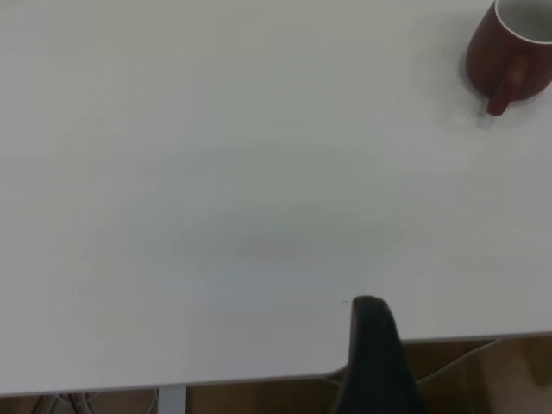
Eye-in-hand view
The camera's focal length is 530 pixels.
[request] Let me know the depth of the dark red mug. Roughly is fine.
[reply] 0.51 meters, roughly.
